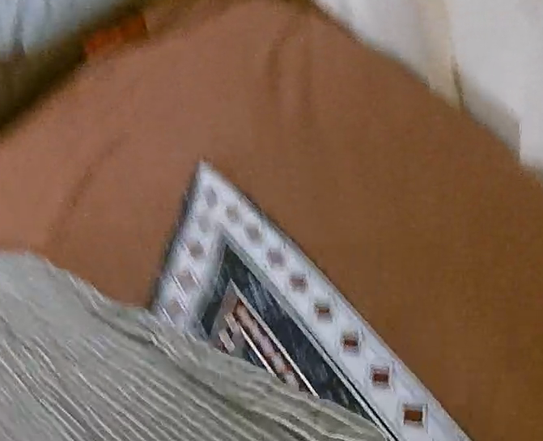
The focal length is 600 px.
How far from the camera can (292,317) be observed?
0.818ft

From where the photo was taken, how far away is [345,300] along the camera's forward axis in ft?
0.822

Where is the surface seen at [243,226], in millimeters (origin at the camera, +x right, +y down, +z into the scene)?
(-14, 3, 304)

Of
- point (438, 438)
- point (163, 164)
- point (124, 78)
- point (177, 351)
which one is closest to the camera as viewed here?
point (438, 438)

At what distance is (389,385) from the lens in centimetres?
21.2

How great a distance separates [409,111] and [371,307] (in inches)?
5.97

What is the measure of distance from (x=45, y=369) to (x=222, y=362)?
99mm

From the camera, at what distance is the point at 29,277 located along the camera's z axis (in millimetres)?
332

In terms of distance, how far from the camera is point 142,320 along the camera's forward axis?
10.74 inches

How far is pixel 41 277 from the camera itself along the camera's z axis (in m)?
0.328

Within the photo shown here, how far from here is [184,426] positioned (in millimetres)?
210

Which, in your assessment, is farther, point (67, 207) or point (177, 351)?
point (67, 207)

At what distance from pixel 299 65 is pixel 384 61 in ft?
0.202

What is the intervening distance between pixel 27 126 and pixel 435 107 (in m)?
0.344

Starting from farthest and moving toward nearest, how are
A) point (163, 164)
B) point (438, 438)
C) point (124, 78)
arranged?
point (124, 78) > point (163, 164) > point (438, 438)

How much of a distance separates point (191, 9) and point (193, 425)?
484 millimetres

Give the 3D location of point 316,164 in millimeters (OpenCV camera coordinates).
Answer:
(24, -31, 332)

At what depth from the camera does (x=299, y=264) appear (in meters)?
0.273

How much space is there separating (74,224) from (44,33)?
336 mm

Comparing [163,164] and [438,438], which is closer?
[438,438]

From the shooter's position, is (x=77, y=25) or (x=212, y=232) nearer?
(x=212, y=232)

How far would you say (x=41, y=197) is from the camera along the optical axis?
0.399 m

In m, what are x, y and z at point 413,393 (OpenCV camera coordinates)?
(0.051, 0.062, 0.207)
